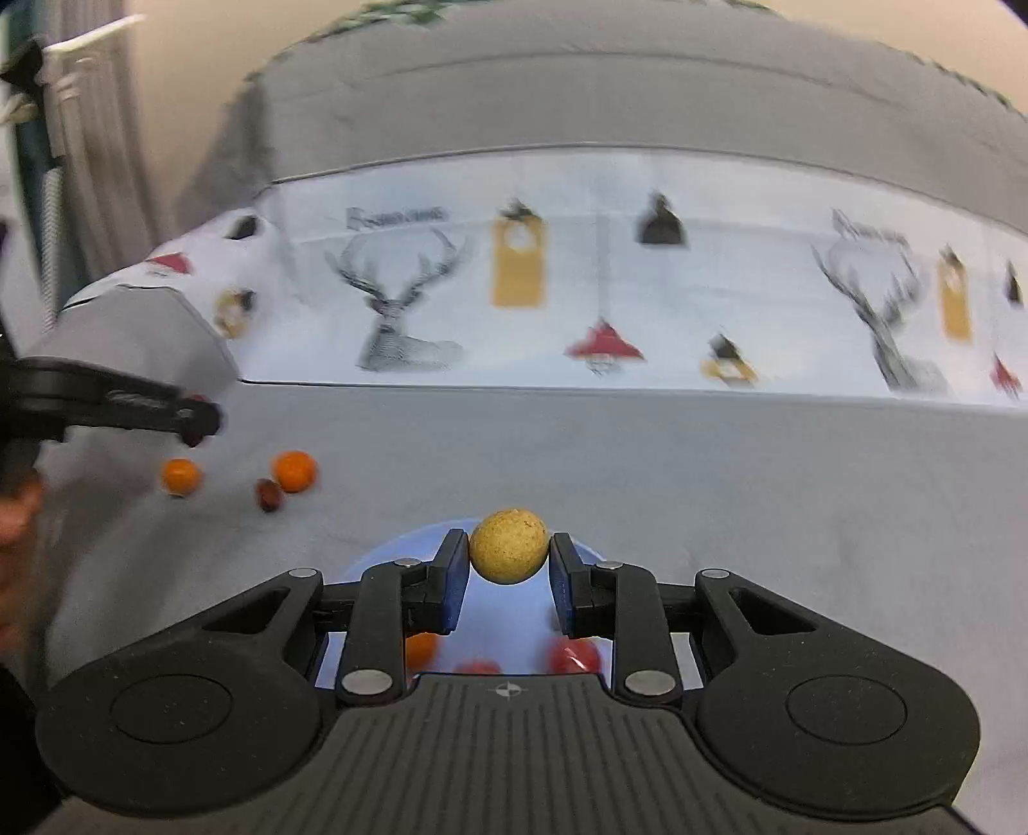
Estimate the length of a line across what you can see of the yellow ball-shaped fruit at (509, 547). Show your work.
True size ≈ 2.2 cm
Edge pixels: (490, 516), (528, 578)
Size in the image = √((528 - 490)² + (578 - 516)²) = 73 px
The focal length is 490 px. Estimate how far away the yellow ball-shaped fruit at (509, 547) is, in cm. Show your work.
Depth = focal length · true size / size in the image = 490 · 2.2 / 73 = 14.8 cm
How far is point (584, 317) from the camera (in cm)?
52.8
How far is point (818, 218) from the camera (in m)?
0.461
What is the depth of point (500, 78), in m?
0.470
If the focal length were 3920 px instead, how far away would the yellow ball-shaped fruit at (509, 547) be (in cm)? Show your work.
Depth = focal length · true size / size in the image = 3920 · 2.2 / 73 = 118.1 cm
